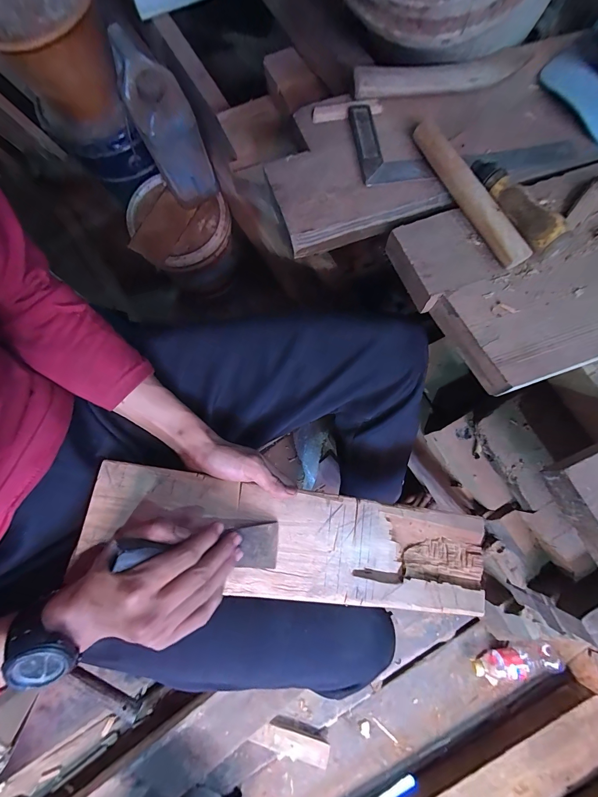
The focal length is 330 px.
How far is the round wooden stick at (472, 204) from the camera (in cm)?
36.6
